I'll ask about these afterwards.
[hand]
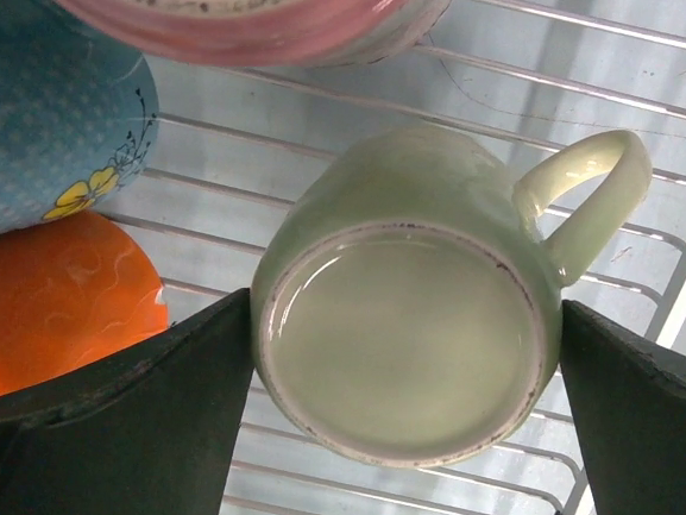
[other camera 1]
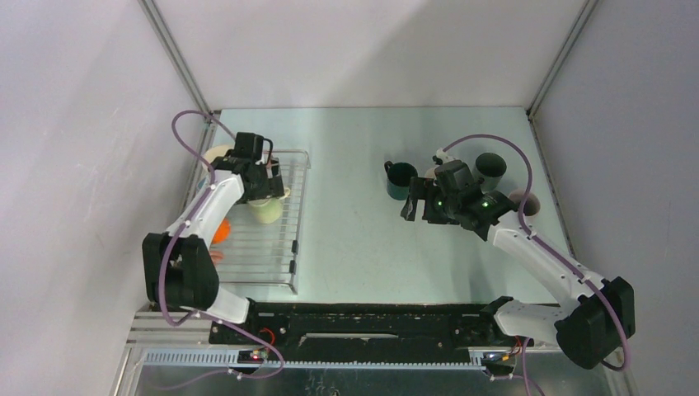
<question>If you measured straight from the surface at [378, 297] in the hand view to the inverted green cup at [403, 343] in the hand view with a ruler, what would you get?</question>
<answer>13 millimetres.</answer>
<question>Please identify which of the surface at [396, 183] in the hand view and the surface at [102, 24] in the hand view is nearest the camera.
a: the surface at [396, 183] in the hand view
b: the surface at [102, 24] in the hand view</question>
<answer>b</answer>
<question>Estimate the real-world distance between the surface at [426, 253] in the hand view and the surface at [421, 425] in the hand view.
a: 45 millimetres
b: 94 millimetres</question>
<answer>a</answer>
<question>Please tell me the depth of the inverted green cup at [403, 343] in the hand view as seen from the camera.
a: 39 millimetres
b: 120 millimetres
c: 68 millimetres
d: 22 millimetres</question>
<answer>b</answer>
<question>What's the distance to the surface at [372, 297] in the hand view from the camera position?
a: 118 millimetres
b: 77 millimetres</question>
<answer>a</answer>
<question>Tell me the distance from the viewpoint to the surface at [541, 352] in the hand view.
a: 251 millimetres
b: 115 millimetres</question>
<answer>b</answer>
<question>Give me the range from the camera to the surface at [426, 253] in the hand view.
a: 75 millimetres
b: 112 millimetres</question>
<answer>b</answer>
